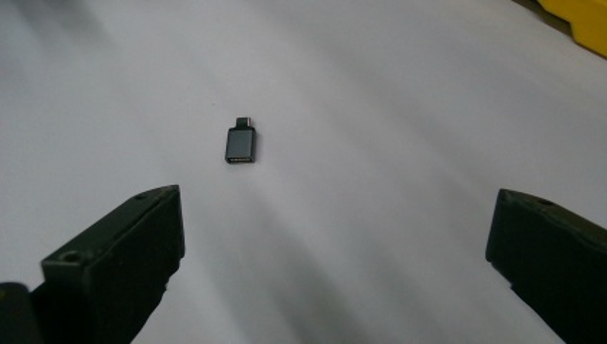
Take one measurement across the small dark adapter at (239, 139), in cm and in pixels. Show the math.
True span ~ 1.4 cm
Edges: (227, 139), (253, 141)
Span in the image = sqrt((253 - 227)**2 + (141 - 139)**2) = 26 px
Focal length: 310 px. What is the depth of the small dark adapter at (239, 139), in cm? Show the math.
Distance = focal length * true span / span in the image = 310 * 1.4 / 26 = 16.7 cm
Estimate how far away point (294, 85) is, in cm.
18.3
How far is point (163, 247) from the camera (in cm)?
7.5
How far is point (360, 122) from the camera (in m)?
0.17
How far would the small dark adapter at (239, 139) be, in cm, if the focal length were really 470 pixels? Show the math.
Distance = focal length * true span / span in the image = 470 * 1.4 / 26 = 25.3 cm
